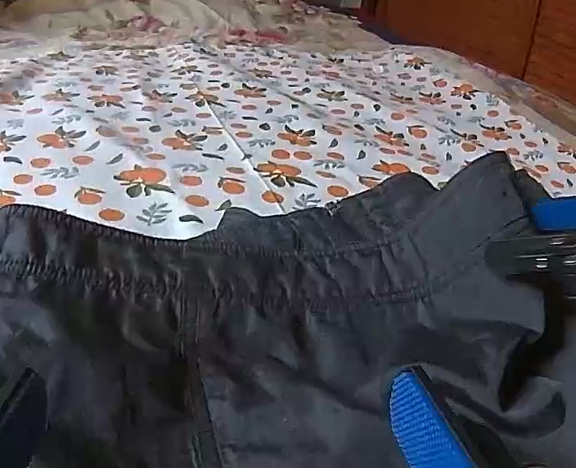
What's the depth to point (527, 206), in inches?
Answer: ~10.5 inches
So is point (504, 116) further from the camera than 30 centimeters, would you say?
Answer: yep
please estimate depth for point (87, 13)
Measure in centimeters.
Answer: ~122.3 centimeters
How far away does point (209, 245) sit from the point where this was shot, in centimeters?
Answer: ~30.1 centimeters
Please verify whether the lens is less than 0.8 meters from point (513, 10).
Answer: nope
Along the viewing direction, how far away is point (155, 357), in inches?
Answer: ~8.6 inches
